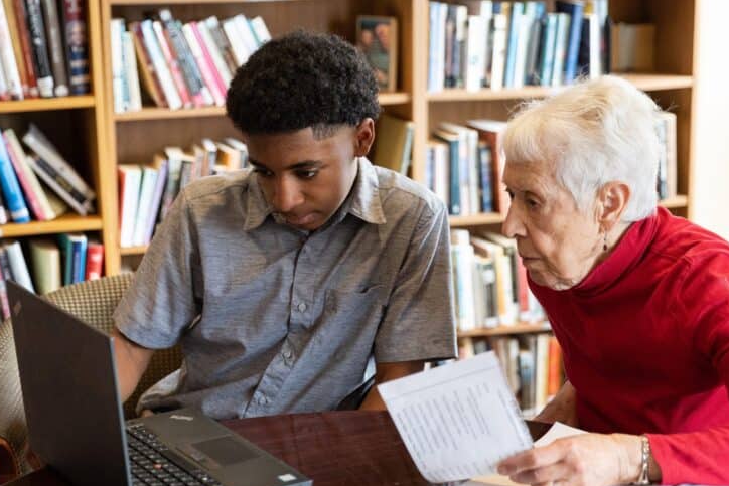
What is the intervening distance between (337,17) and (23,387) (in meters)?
2.15

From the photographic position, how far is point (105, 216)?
129 inches

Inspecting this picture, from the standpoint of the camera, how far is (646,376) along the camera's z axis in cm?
181

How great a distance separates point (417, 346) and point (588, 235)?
1.28 ft

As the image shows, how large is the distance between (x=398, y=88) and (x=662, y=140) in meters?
0.76

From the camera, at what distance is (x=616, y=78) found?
1805 millimetres

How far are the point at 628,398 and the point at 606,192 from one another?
31 cm

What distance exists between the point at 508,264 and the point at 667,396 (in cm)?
182

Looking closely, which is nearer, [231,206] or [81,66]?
[231,206]

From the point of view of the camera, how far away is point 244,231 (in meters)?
2.08

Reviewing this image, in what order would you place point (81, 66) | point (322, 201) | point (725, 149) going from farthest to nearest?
point (725, 149), point (81, 66), point (322, 201)

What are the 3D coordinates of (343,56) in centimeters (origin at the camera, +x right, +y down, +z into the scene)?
(-3, -29, 201)

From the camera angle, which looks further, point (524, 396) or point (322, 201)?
point (524, 396)

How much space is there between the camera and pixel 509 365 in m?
3.70

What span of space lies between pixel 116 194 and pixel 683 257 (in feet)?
6.19

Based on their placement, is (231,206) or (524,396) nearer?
(231,206)

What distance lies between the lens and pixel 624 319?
1.79 metres

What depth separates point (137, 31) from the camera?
10.7 feet

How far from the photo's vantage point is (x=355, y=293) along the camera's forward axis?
2.06 metres

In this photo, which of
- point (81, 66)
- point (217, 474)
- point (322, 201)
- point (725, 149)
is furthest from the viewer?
point (725, 149)

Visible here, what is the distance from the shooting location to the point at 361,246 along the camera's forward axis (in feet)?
6.83

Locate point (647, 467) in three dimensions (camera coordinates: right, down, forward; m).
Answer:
(0.33, 0.26, 1.48)

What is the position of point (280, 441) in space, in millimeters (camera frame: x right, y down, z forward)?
(-115, 272, 1742)
